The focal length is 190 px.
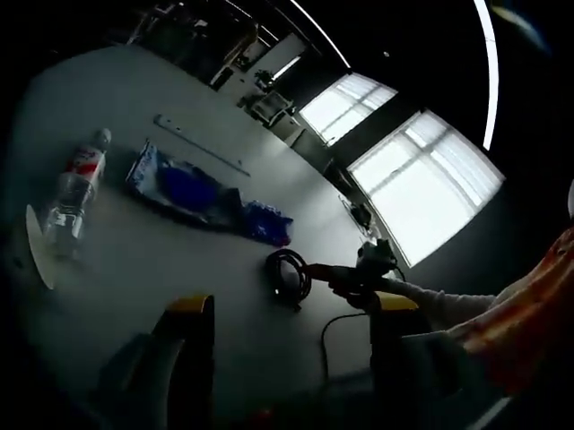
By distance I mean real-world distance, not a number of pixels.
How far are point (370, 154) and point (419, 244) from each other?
1572 millimetres

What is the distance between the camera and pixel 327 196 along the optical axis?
111.3 cm

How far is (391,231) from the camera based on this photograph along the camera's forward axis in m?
2.189

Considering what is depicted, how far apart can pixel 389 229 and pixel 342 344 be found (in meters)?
2.177

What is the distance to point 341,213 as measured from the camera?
1.124 meters

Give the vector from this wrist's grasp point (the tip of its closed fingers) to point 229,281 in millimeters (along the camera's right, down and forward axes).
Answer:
(-87, 47, 121)

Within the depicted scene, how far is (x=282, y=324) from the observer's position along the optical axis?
26.3 cm

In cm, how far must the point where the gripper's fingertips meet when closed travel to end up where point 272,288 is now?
19.7

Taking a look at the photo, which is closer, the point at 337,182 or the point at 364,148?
the point at 337,182

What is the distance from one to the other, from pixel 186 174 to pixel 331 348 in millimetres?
425

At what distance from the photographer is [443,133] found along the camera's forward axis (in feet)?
6.411

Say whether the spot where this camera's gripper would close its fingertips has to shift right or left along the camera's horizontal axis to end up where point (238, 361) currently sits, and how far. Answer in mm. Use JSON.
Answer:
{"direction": "left", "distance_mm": 63}

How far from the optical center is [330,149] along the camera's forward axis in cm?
320.8

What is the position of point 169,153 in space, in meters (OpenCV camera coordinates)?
(-0.233, -0.111, 0.289)

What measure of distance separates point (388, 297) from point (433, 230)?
7.778ft

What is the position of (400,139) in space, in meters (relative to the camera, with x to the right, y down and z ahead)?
(1.673, -1.142, 2.449)

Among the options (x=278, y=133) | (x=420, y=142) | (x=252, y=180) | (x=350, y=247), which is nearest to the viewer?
(x=252, y=180)

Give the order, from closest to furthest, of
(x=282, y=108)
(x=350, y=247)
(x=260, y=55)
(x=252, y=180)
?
1. (x=252, y=180)
2. (x=350, y=247)
3. (x=282, y=108)
4. (x=260, y=55)

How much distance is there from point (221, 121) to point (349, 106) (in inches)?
142.89

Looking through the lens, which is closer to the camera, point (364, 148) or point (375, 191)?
point (375, 191)

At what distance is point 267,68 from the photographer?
4.345 metres

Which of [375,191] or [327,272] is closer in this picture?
[327,272]

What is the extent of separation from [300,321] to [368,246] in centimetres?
20.1

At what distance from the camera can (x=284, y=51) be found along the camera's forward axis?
13.301ft

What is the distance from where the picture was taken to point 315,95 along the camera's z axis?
13.266 feet

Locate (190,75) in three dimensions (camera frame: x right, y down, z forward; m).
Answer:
(-0.487, -0.653, 0.627)

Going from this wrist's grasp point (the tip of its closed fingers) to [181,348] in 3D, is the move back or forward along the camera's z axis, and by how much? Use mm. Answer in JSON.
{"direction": "back", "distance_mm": 75}
